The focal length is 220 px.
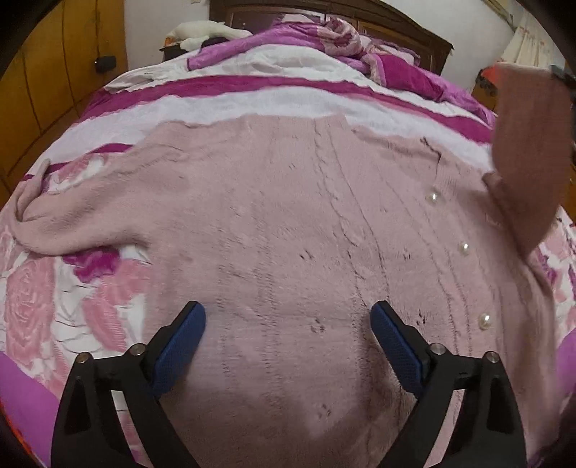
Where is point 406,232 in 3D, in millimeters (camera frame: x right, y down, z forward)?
(93, -7, 156)

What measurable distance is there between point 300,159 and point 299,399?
0.19 metres

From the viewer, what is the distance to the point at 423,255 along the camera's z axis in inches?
5.67

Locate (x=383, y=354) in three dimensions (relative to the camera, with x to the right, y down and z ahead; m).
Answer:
(0.053, 0.063, 0.104)

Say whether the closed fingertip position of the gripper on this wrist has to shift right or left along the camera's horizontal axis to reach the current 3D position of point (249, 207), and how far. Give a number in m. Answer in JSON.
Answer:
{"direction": "left", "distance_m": 0.027}

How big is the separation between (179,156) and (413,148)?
28.5 centimetres

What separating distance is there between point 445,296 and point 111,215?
0.25 metres

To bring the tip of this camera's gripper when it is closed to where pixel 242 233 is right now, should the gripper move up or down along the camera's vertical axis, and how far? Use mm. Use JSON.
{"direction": "up", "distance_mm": 40}

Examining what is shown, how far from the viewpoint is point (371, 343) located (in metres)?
0.11

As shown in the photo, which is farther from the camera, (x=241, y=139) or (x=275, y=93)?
(x=275, y=93)

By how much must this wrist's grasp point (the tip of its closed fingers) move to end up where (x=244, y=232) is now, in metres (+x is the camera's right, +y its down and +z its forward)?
(-0.028, -0.041, 0.011)

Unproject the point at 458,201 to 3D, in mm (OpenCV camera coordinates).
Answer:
(203, -48, 203)

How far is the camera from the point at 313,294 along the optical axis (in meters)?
0.12

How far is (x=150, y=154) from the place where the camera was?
0.16 m

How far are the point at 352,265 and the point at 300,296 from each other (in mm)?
40

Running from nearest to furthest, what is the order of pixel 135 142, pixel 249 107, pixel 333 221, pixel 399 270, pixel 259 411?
pixel 259 411 → pixel 399 270 → pixel 333 221 → pixel 135 142 → pixel 249 107

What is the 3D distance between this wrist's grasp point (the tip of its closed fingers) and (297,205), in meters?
0.07

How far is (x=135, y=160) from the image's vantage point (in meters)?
0.16

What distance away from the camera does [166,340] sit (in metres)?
0.07

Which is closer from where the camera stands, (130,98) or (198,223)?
(198,223)

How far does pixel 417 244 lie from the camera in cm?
15.0

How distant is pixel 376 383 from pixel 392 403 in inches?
0.67

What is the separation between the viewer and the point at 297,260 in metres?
0.13

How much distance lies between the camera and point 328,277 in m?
0.13

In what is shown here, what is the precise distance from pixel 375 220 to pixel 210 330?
5.40 inches

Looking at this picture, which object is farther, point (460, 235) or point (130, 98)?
point (130, 98)

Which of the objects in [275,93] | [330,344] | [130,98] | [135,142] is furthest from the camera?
[130,98]
